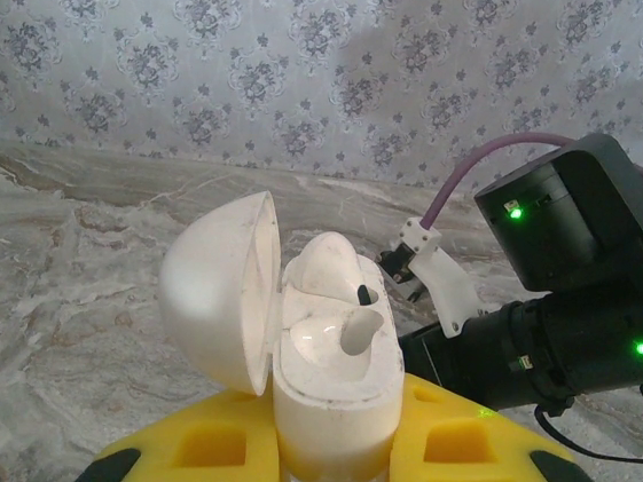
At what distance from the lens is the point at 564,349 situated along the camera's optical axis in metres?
0.229

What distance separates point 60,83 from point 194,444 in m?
0.528

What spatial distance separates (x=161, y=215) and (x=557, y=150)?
36.7 centimetres

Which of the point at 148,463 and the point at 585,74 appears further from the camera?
the point at 585,74

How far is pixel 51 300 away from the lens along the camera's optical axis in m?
0.360

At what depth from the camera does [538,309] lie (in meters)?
0.247

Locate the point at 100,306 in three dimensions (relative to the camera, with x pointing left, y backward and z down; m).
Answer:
(0.179, -0.365, 0.053)

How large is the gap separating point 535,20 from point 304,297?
1.762 ft

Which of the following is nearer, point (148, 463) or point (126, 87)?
point (148, 463)

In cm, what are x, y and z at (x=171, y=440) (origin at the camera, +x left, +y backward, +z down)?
(2.3, -6.8, 3.0)

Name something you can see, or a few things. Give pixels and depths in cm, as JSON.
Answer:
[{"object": "open charging case", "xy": [338, 389], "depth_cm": 6.5}]

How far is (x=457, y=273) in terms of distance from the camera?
30.0 centimetres

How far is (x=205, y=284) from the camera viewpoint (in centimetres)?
6.9

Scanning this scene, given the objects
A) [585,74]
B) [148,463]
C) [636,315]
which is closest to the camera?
[148,463]

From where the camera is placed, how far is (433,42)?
0.495m

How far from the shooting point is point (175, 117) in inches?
20.52

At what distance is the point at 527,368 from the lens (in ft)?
0.791

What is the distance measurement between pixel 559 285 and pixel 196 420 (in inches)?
8.10
